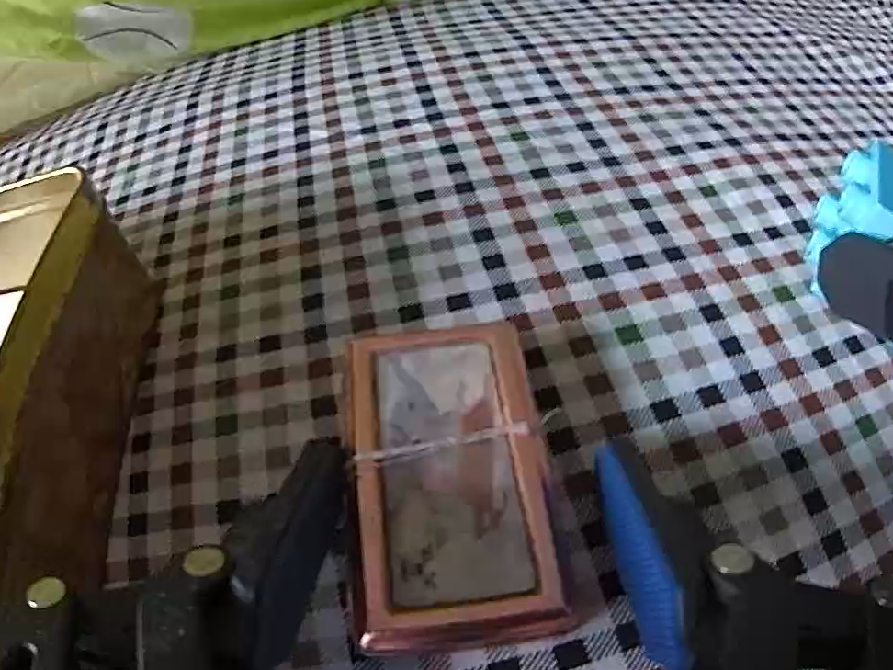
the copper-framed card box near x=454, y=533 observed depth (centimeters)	10.1
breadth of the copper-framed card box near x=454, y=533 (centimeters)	3.9
